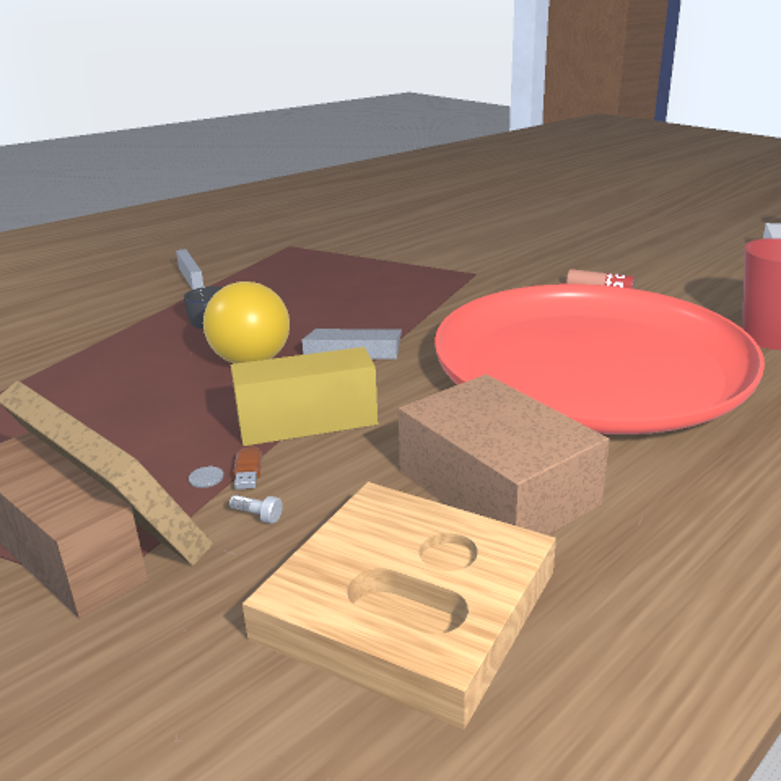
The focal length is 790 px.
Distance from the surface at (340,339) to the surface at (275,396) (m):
0.135 m
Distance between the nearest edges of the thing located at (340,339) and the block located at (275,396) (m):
0.075 m
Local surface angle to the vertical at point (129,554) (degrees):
0°
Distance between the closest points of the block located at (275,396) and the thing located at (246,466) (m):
0.013 m
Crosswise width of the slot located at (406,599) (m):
0.030 m
